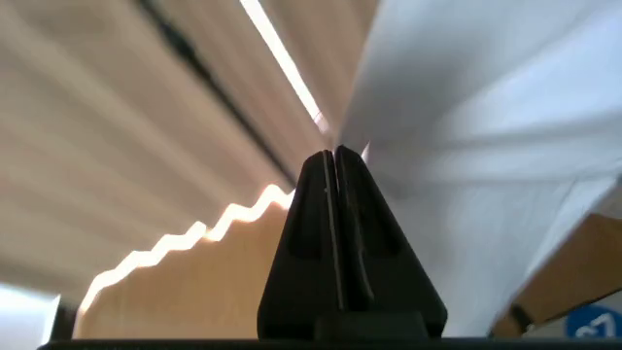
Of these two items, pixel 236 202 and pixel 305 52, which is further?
pixel 236 202

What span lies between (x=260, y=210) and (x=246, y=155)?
0.948 feet

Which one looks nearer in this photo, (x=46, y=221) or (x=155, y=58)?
(x=155, y=58)

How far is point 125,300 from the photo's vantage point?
122.5 cm

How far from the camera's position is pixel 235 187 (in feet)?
3.475

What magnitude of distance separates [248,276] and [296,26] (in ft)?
2.595

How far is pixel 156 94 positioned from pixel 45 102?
0.243 m

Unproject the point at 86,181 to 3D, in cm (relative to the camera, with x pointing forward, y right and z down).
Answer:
(90.3, -64.0, 1.8)

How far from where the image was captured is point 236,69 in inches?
30.44

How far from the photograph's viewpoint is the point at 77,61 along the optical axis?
678mm

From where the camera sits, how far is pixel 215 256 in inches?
45.81

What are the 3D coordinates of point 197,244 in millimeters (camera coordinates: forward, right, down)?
(1220, -424, 270)

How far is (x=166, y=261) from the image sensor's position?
1239 mm

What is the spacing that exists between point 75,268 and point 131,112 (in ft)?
2.497

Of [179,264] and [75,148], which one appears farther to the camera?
[179,264]

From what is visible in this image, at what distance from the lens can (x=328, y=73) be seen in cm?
84.2

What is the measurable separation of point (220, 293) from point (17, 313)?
80.1 cm

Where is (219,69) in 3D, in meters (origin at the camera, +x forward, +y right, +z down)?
(0.762, -0.213, -0.257)

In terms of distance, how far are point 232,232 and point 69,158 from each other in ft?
1.854

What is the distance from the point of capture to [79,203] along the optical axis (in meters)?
0.954

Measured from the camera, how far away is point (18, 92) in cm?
69.3
